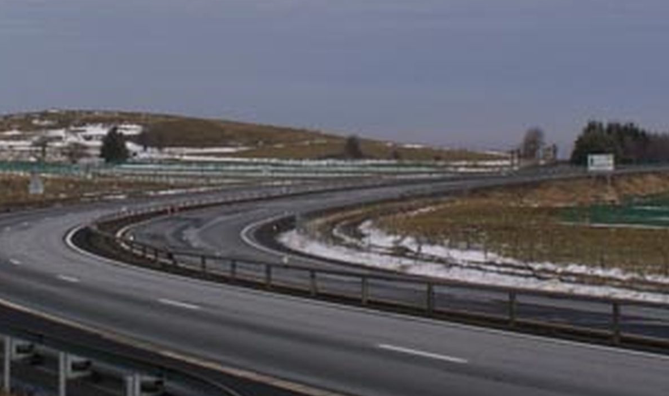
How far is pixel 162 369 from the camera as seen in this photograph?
11565mm

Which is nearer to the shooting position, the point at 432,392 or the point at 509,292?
the point at 432,392

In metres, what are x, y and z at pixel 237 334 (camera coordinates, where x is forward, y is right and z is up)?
(22.30, -1.50, -2.12)

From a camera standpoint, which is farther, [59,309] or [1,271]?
[1,271]

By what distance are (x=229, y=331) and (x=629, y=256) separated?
25086mm

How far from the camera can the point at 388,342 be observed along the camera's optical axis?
2116 centimetres

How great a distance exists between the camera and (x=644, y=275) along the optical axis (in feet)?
126

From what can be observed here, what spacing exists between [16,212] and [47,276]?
44.3 m

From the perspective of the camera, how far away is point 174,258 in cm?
4183

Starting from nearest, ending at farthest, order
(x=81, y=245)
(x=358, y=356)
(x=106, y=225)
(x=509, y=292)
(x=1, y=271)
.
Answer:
(x=358, y=356), (x=509, y=292), (x=1, y=271), (x=81, y=245), (x=106, y=225)

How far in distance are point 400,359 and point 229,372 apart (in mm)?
2540

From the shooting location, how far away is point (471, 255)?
47.5 m

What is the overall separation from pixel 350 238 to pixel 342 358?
127 ft

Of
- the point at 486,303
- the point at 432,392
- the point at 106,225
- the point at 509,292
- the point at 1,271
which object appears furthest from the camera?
the point at 106,225

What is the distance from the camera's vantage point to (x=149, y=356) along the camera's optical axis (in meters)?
19.1

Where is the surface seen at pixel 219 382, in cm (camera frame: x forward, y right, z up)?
(1691, -135, -216)

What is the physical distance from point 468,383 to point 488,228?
46.5 metres

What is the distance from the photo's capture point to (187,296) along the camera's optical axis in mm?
29673

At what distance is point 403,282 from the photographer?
102 feet

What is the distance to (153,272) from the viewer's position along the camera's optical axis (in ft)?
123

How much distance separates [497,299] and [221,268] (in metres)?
13.1

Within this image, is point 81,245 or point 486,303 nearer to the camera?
point 486,303

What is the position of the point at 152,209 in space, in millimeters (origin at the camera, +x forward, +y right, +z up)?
(79254, -10044, -630)
